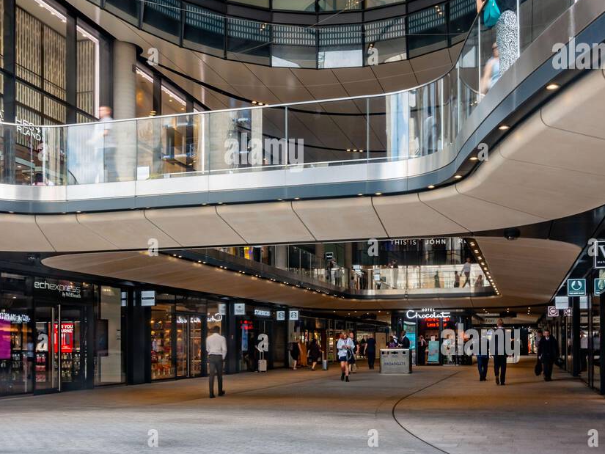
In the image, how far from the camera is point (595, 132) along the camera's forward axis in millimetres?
9031

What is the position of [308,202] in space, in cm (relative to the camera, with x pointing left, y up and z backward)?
(-10, 43, -1603)

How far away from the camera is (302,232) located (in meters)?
17.6

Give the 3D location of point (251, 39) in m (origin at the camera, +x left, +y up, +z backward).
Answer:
(1.51, 5.58, -27.53)

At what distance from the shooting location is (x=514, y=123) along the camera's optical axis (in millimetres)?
9726

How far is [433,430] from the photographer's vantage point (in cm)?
1423

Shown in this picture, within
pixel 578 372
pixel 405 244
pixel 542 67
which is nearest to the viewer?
pixel 542 67

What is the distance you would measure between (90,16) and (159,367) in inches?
459

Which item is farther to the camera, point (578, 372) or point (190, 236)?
point (578, 372)

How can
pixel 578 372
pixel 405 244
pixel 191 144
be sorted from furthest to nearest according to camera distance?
pixel 405 244 > pixel 578 372 > pixel 191 144

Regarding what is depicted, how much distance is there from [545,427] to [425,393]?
9705mm

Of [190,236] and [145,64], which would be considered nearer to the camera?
[190,236]

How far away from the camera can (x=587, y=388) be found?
88.5ft

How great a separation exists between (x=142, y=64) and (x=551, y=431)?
1724 cm

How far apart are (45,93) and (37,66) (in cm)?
72

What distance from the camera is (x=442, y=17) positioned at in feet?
83.7

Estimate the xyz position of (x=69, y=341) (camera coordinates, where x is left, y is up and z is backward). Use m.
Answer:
(6.07, -2.98, -24.14)

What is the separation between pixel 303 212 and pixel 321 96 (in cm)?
1479

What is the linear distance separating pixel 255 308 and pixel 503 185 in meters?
27.4

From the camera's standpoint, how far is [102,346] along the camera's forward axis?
25895 millimetres

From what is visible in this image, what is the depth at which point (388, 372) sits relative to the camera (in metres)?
37.8

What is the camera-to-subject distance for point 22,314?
21853mm

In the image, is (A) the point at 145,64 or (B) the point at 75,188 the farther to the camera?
(A) the point at 145,64
